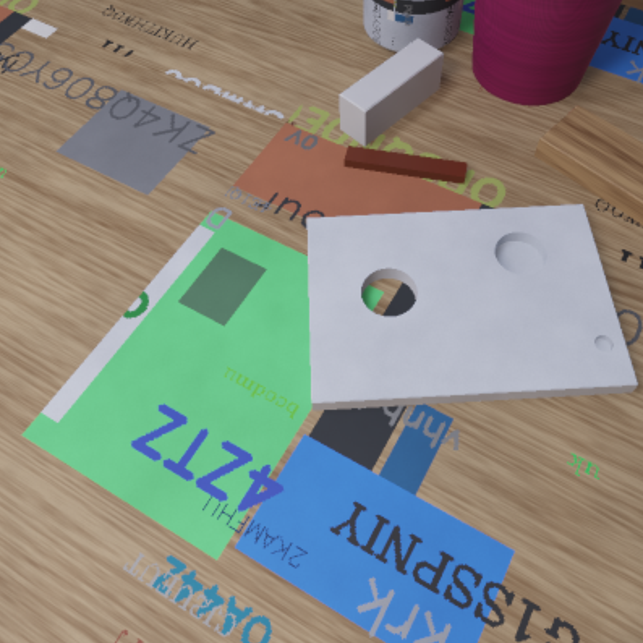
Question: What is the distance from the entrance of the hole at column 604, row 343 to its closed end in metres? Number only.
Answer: 0.004

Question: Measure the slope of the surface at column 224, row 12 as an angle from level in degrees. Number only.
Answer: 0

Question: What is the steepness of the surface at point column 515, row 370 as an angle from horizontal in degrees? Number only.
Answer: 0

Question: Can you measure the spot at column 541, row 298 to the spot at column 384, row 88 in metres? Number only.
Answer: 0.152

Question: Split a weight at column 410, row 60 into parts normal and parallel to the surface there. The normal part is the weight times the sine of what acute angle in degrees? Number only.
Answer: 90

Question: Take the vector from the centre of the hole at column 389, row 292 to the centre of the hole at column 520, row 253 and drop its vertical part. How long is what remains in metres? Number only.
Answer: 0.073

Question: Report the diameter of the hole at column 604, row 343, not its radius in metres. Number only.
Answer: 0.009

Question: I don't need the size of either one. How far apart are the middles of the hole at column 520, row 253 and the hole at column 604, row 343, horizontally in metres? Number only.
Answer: 0.062

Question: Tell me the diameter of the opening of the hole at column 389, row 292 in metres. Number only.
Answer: 0.029

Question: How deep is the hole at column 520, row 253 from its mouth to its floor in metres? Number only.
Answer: 0.008

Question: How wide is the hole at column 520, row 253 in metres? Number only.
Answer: 0.027

